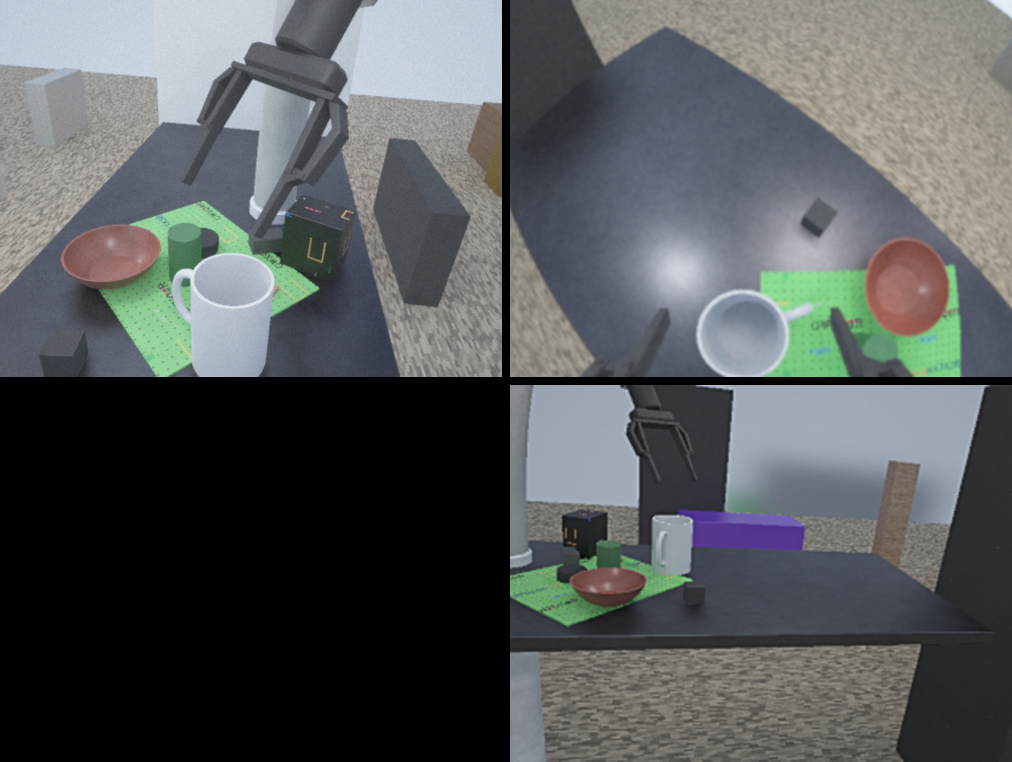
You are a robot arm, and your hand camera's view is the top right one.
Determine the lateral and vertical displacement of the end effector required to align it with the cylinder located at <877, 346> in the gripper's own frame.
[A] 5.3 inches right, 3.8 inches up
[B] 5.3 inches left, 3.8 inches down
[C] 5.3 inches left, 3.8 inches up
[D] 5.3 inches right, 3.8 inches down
D
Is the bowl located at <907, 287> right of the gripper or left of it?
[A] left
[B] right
B
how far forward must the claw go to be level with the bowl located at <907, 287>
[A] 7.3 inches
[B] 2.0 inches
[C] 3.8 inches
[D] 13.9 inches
A
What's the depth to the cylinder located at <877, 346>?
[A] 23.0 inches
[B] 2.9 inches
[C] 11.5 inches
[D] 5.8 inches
C
